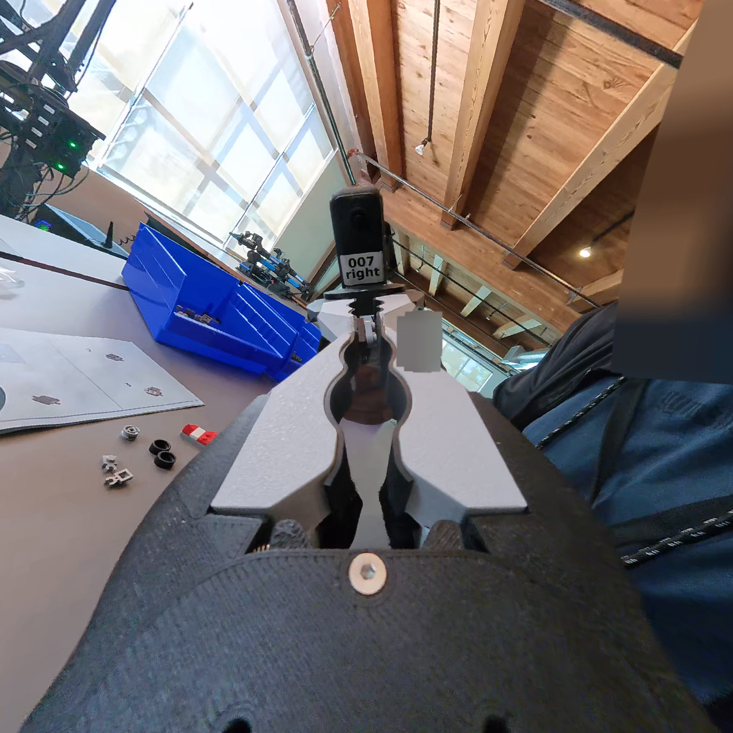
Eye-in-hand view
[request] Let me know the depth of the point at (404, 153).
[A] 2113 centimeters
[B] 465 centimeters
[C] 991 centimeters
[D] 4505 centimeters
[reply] [B] 465 centimeters
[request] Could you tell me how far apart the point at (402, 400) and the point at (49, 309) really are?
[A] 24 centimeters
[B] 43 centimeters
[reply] [B] 43 centimeters
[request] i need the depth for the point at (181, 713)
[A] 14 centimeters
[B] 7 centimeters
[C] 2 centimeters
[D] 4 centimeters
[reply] [D] 4 centimeters
